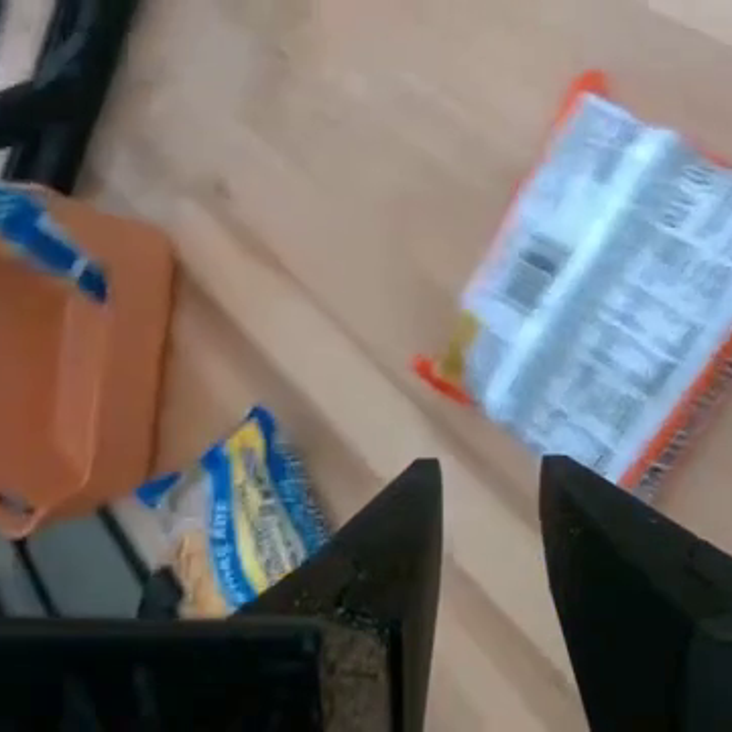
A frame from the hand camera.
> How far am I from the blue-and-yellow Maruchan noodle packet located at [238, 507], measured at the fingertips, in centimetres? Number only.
26.6
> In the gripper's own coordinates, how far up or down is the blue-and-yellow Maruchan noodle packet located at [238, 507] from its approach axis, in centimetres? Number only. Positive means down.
13.4
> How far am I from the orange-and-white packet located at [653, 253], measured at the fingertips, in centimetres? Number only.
14.5
